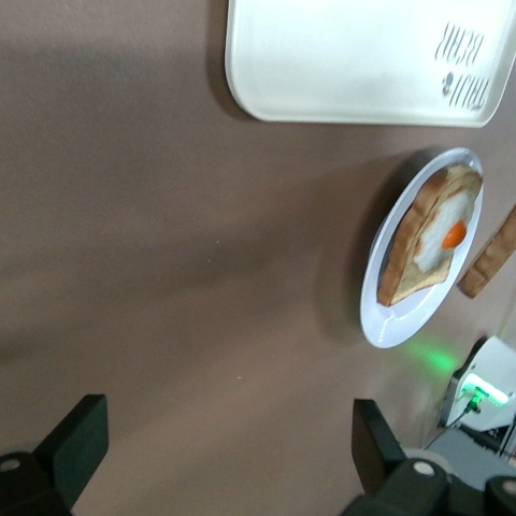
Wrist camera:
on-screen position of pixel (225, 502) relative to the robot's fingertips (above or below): below
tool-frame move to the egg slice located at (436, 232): 18 centimetres right, then 7 centimetres up, then 24 centimetres forward
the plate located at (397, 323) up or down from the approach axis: down
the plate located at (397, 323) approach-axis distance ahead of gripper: 29 centimetres
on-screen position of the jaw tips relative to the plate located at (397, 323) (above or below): below
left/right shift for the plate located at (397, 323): 16 centimetres right
